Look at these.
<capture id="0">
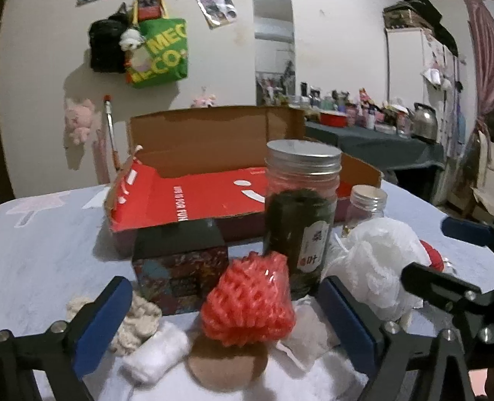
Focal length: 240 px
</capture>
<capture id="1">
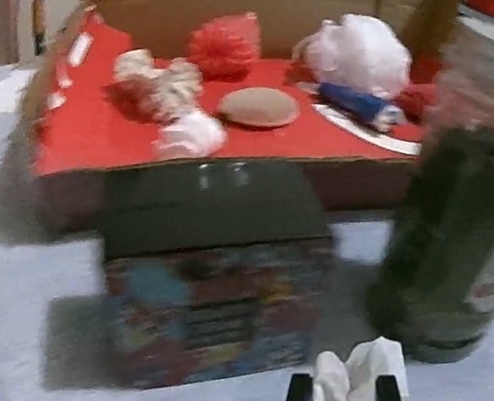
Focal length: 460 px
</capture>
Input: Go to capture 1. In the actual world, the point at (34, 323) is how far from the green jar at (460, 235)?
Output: 0.163 meters
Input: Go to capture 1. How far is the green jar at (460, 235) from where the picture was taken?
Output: 0.138 meters
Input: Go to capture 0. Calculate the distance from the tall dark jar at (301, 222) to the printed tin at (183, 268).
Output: 0.089 meters
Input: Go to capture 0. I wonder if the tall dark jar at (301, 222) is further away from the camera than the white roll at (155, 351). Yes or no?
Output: yes
